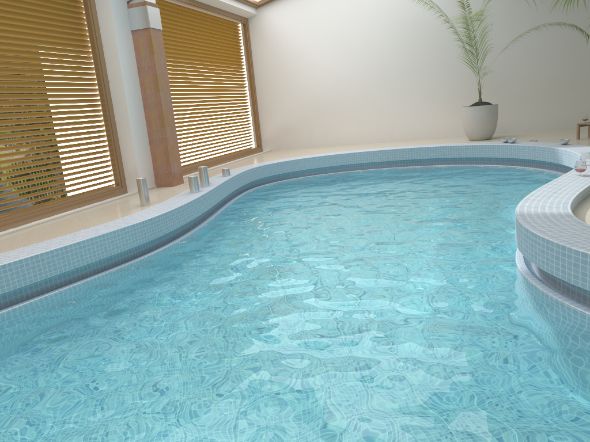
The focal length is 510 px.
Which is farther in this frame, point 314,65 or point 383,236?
point 314,65

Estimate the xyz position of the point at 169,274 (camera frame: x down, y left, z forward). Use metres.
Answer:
(0.43, 1.01, 4.10)

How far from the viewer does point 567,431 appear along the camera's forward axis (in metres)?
1.80

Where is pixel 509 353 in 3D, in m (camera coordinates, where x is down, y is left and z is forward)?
(0.61, -0.99, 2.37)

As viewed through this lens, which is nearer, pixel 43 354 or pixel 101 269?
pixel 43 354

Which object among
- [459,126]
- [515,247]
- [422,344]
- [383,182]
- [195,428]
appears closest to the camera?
[195,428]

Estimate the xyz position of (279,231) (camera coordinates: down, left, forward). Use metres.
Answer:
(0.10, 0.16, 5.18)

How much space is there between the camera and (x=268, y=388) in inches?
89.3

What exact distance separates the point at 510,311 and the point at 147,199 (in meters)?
4.35

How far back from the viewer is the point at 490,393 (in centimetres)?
207

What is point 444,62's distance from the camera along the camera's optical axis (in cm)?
1053

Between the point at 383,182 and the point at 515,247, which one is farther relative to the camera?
the point at 383,182

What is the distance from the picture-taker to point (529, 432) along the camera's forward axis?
5.95ft

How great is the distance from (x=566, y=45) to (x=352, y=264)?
8.46 meters

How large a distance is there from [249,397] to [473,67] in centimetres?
983

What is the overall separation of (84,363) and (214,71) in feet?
28.8

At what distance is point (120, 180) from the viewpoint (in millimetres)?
7104

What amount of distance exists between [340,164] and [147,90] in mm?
3534

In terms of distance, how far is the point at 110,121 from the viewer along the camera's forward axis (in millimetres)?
6927

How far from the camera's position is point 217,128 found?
10.5 meters

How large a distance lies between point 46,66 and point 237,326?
4886mm

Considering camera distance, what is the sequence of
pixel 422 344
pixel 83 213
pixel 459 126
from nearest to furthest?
pixel 422 344 → pixel 83 213 → pixel 459 126

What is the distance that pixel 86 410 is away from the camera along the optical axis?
7.35ft
